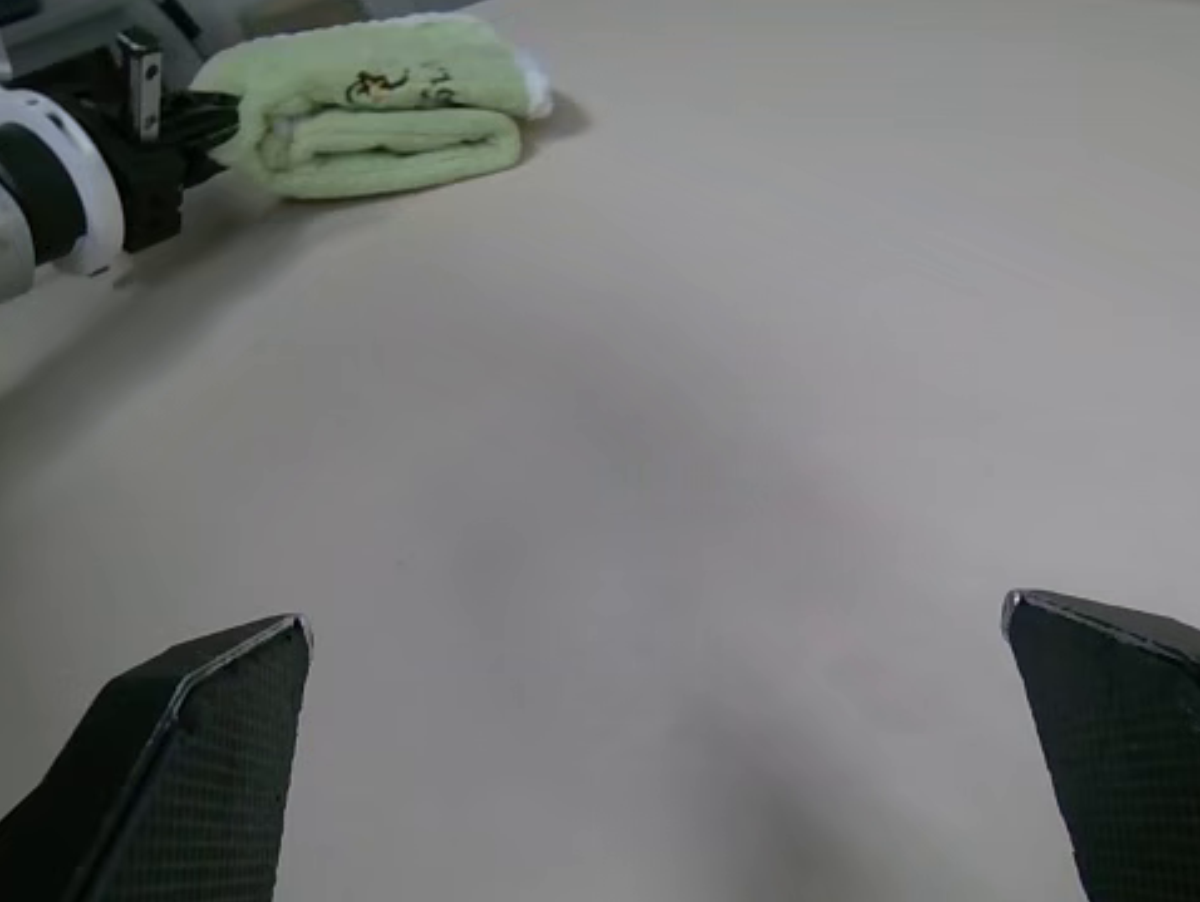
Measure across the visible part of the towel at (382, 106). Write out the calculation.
True size ≈ 13.7 cm
Endpoints: (239, 125), (548, 86)
Apparent size = √((548 − 239)² + (125 − 86)²) = 311 px
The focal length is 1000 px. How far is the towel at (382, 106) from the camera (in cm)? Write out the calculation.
Distance = focal length × true size ÷ apparent size = 1000 × 13.7 ÷ 311 = 44.1 cm
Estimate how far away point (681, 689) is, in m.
0.217
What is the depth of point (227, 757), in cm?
7.8
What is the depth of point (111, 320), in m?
0.422
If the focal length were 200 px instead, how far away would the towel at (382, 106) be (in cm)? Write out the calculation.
Distance = focal length × true size ÷ apparent size = 200 × 13.7 ÷ 311 = 8.8 cm
